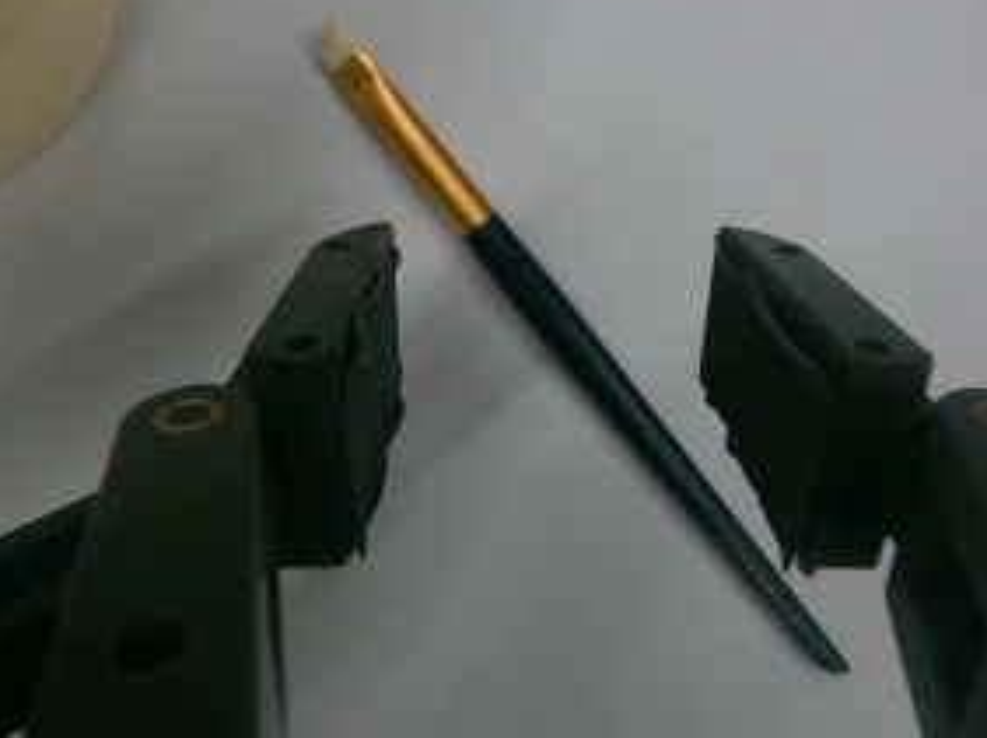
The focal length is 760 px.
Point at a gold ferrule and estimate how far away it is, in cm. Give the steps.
Location: (365, 89)
Opposite edges: (346, 62), (476, 226)
Span in the image = √((476 - 346)² + (226 - 62)²) = 209 px
Real span ≈ 3.6 cm
Distance = focal length × real span / span in the image = 760 × 3.6 / 209 = 13.1 cm
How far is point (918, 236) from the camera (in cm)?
15.9
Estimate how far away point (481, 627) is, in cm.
13.0
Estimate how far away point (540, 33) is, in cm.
14.0
